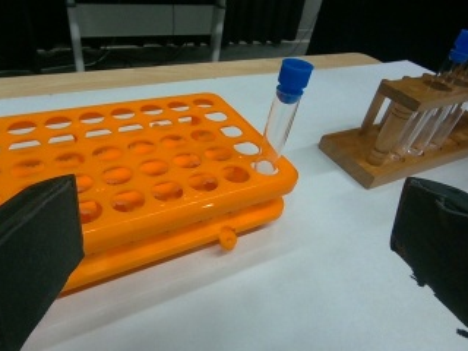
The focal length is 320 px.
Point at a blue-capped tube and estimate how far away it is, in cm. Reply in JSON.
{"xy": [296, 70], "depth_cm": 15.9}
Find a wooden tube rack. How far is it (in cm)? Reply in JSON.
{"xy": [357, 148], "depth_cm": 30.0}
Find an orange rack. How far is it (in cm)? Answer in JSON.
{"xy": [157, 154], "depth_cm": 20.4}
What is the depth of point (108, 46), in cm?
203.4
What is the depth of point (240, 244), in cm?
21.7
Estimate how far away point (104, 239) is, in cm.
15.6
